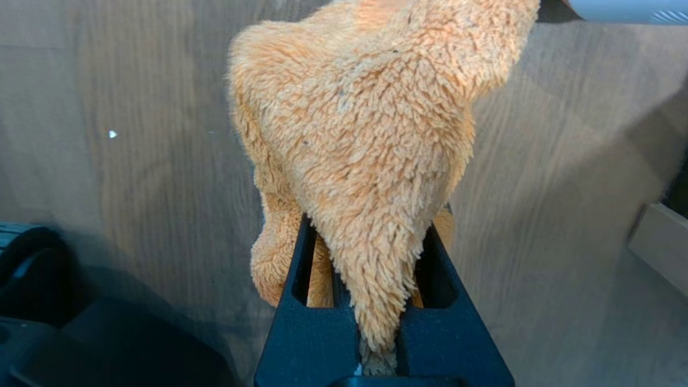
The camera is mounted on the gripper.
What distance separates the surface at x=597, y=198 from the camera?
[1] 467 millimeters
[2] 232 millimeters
1
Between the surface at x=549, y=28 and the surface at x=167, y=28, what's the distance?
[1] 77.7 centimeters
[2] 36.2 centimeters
2
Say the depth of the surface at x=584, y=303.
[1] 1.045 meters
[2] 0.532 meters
2
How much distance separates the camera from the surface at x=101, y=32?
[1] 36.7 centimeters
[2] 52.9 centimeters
1
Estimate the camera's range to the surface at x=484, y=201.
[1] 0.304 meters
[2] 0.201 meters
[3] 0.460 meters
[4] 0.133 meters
3
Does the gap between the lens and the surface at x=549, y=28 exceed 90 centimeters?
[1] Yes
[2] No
2
